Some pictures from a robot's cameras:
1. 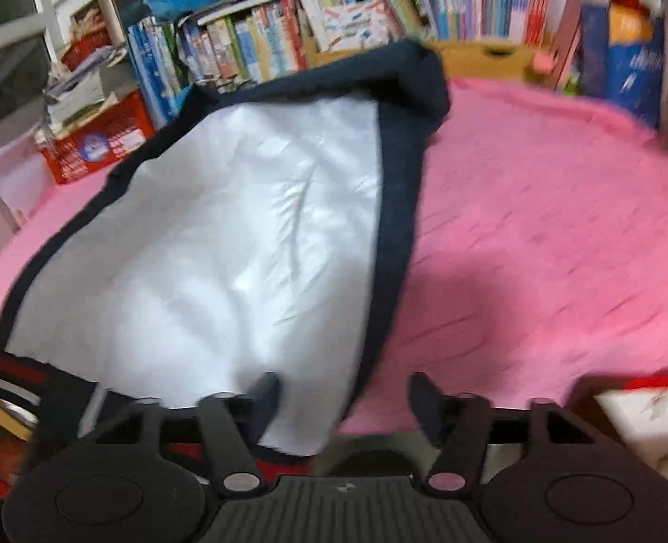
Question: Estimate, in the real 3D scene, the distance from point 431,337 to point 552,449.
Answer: 12.3 centimetres.

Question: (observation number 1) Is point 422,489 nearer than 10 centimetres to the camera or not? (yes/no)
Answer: Yes.

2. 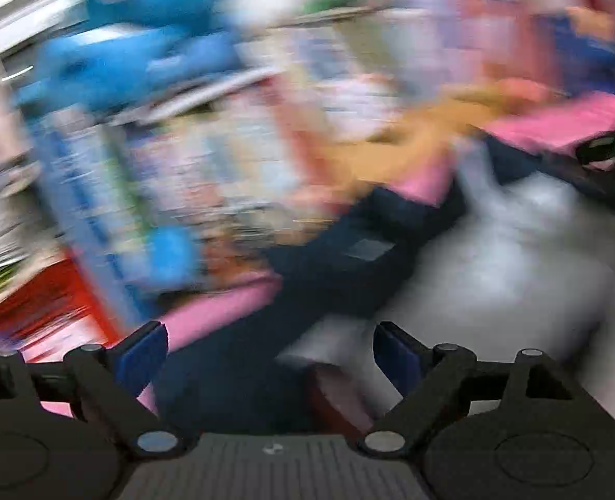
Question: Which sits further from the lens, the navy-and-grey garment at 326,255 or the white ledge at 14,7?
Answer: The white ledge.

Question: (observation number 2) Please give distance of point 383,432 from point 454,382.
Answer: 2.6 centimetres.

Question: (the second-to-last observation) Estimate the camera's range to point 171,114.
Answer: 63.7 centimetres.

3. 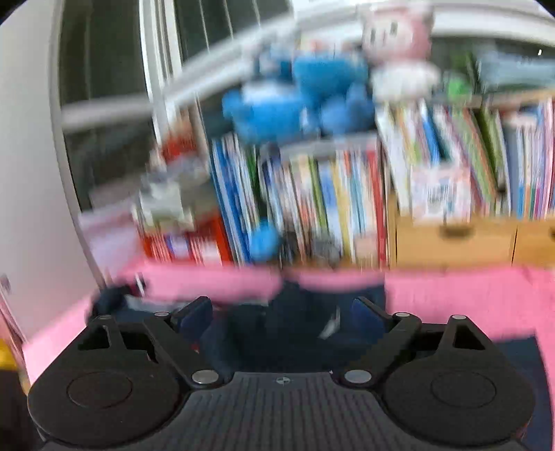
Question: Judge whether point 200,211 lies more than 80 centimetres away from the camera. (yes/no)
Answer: No.

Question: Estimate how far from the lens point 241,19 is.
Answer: 63.1 centimetres.

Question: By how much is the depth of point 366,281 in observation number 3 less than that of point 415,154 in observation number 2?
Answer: 16.2 centimetres.

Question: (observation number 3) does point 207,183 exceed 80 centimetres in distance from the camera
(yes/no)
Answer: No.

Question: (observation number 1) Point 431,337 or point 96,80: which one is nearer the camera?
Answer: Point 431,337.

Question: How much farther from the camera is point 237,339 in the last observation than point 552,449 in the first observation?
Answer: 28.3 centimetres.

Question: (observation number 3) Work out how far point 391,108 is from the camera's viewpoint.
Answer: 41.0 centimetres.

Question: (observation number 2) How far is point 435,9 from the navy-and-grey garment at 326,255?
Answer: 60.4 centimetres.

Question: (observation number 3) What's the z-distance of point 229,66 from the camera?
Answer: 65.2 centimetres.

